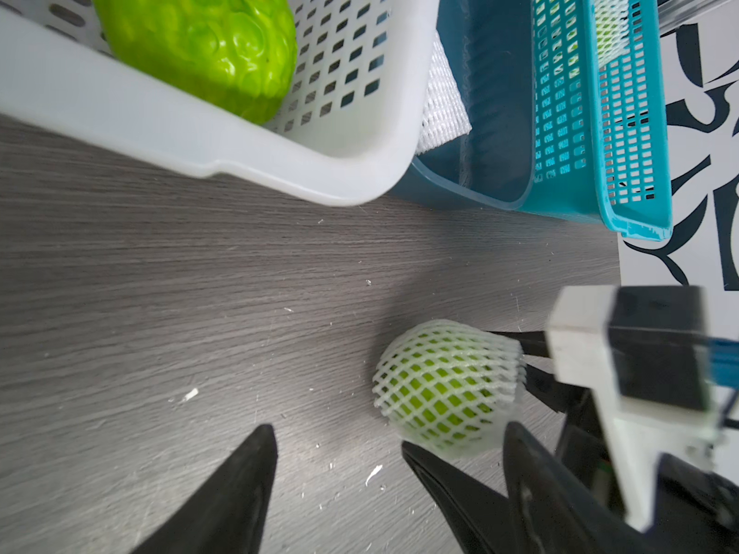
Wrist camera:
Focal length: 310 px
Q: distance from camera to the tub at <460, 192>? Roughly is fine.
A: 19cm
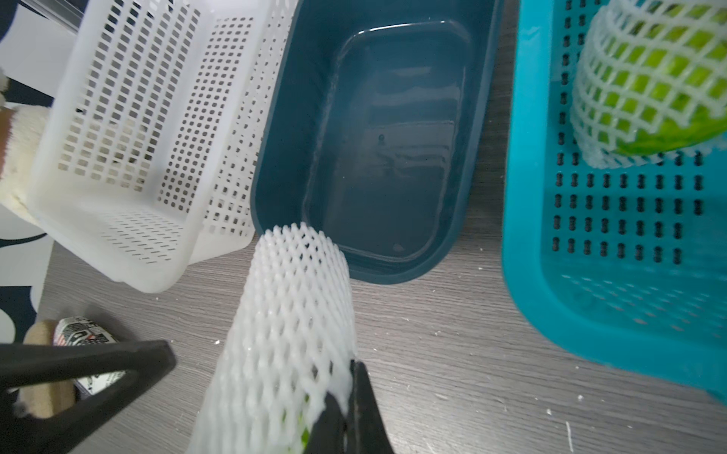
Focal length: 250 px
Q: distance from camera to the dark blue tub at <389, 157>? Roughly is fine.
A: 24cm
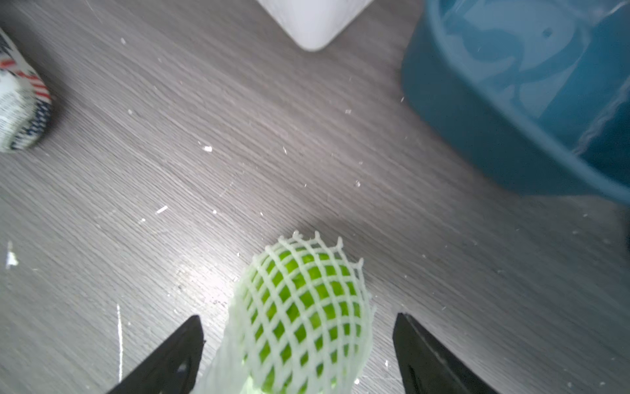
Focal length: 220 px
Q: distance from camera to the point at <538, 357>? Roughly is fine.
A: 15cm
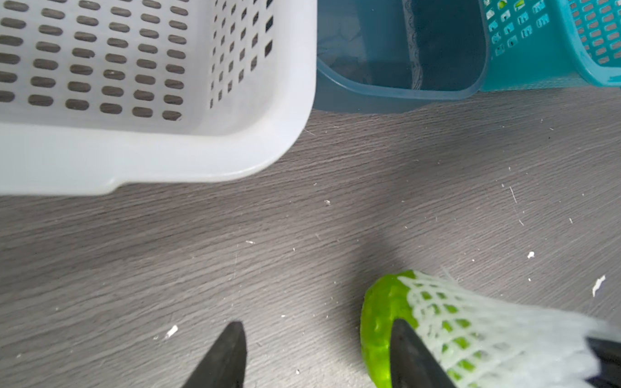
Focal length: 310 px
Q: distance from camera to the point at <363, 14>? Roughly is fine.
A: 25cm
